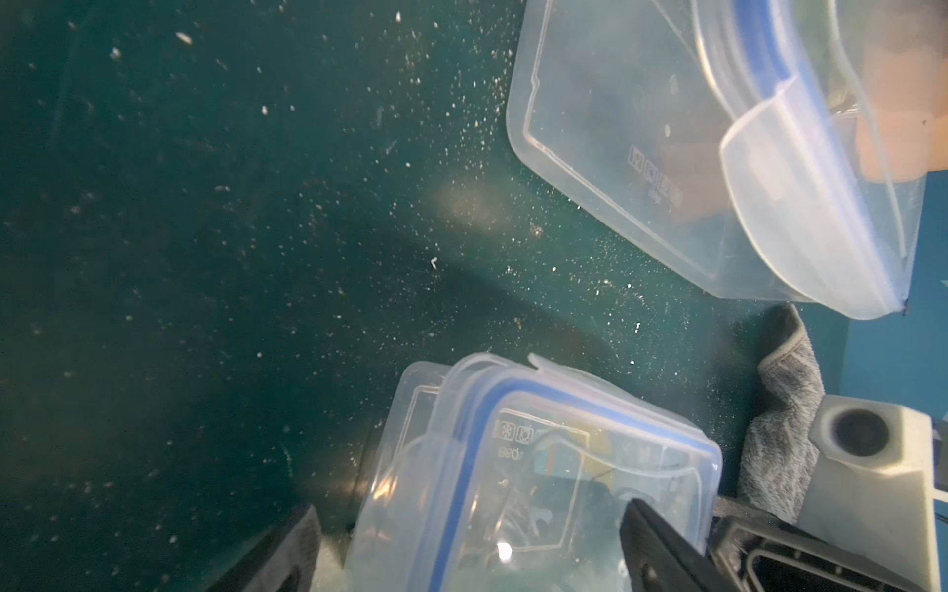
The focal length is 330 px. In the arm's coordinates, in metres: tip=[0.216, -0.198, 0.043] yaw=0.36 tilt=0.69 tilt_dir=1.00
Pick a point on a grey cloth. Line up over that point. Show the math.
Grey cloth: at (778, 459)
Spot straight below the gripper: (417, 461)
Gap right in the picture ≈ 0.306 m
Gap up in the picture ≈ -0.069 m
Picture right, in the arm's axes = (cos(yaw), sin(yaw)) = (cos(0.36), sin(0.36)) = (0.936, 0.352)
Picture up, in the arm's axes = (-sin(yaw), cos(yaw)) = (-0.352, 0.936)
Move = gap right · picture right + gap up · picture up = 0.306 · (0.936, 0.352) + (-0.069) · (-0.352, 0.936) = (0.311, 0.043) m
New position = tip + move = (0.216, -0.198) + (0.311, 0.043) = (0.527, -0.155) m
Length of the move = √(0.311² + 0.043²) = 0.314 m
Lined up already (within 0.02 m)? 0.314 ≥ 0.02, so no
